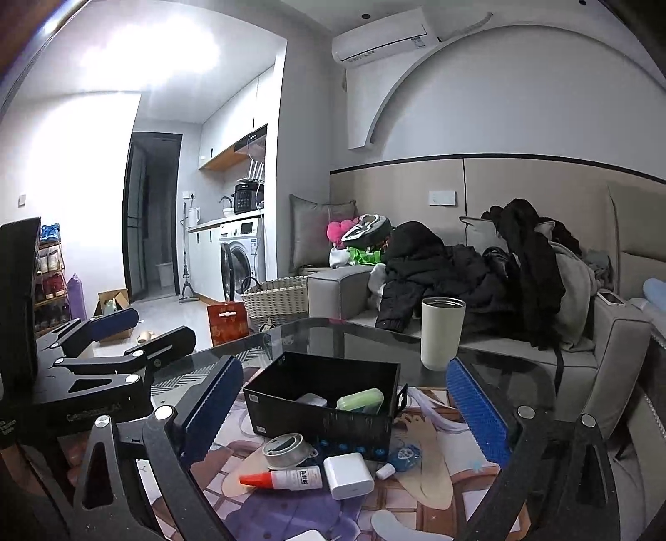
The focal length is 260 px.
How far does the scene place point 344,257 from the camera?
1473 mm

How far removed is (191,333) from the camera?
143mm

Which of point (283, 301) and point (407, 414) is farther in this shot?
point (283, 301)

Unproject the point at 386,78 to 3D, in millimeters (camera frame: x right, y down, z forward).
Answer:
(301, -1526, 1374)

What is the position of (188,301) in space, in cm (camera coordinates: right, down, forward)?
(-183.5, 15.6, 259.8)

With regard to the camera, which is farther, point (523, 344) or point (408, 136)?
point (408, 136)

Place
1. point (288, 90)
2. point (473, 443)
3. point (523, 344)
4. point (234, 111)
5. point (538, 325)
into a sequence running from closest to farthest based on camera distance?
1. point (473, 443)
2. point (538, 325)
3. point (523, 344)
4. point (288, 90)
5. point (234, 111)

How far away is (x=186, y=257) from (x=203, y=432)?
3.32 metres

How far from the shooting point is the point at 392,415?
229 millimetres

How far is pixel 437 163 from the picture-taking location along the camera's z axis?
1371 mm

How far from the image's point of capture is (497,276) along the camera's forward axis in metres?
0.79

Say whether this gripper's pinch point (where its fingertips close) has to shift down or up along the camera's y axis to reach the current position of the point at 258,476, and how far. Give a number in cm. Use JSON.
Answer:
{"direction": "down", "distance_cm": 15.3}

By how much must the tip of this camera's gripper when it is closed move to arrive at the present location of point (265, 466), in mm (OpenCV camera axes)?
(-91, 164, 98)

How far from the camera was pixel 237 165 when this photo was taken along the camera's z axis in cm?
271.1

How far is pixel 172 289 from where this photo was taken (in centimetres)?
288.7

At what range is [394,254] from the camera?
1244 mm

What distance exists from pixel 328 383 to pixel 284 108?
5.855 ft

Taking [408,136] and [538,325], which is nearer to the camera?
[538,325]

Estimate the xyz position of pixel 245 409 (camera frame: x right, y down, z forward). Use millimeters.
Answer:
(-148, 180, 331)

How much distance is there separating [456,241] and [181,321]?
7.420ft

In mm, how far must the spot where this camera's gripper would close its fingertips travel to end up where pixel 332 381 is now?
254

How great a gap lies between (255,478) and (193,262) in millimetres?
3037

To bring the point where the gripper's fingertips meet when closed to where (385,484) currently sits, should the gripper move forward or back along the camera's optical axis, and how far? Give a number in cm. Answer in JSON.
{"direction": "forward", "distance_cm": 7.6}

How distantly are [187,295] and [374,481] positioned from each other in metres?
3.26

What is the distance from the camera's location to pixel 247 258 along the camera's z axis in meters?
1.70

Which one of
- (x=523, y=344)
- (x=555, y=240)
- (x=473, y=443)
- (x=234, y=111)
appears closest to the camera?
(x=473, y=443)

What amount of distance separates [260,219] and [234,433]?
153.9cm
